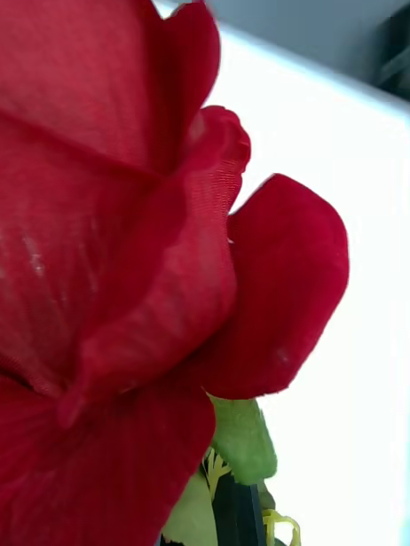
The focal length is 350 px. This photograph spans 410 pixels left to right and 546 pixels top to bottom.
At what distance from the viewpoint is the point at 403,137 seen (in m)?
0.483

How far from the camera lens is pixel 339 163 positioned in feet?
1.393

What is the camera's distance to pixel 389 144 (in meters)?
0.469

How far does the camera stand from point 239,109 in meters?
0.353

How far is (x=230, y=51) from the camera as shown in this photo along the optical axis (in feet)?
1.136

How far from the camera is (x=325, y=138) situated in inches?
16.19

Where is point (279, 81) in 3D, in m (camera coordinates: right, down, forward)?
(0.081, -0.209, 0.377)

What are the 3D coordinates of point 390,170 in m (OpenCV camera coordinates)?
(0.250, -0.139, 0.471)

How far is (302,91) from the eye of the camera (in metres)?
0.393

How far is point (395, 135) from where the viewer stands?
47.5 centimetres

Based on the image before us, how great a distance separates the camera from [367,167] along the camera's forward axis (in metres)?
0.449
